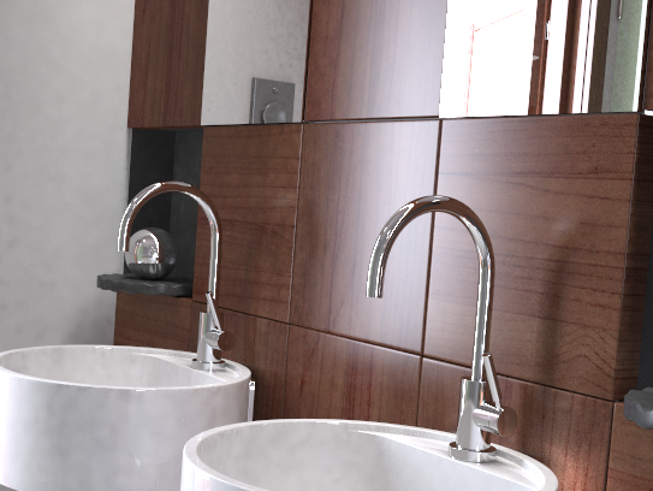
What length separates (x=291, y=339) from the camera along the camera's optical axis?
168 cm

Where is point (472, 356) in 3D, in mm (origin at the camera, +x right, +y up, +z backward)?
(185, -142, -1360)

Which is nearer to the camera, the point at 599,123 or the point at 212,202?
the point at 599,123

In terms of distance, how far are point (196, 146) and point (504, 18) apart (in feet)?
3.22

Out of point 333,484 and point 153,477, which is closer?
point 333,484

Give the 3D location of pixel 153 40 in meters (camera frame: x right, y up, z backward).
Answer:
(-0.34, 0.40, -2.10)

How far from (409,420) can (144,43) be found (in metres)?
1.05

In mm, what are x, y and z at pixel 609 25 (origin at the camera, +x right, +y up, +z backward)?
(314, 244, -1202)

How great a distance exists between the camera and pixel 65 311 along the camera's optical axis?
2.13 meters

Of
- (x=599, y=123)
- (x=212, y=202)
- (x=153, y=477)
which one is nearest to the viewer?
(x=599, y=123)

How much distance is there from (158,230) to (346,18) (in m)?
0.64

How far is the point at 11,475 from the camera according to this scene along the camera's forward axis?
60.4 inches

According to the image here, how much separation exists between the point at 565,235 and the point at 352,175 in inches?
16.3

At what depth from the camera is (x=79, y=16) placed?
210 cm

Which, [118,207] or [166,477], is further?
[118,207]

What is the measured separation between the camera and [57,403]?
1.50 metres

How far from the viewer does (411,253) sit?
146 centimetres

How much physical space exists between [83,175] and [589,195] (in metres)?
1.21

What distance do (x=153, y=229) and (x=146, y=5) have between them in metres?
0.46

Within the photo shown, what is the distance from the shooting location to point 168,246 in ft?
6.63

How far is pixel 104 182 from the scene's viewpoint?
7.08 ft

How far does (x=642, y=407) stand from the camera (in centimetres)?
103

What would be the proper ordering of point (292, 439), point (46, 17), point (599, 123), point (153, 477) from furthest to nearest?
point (46, 17)
point (153, 477)
point (292, 439)
point (599, 123)
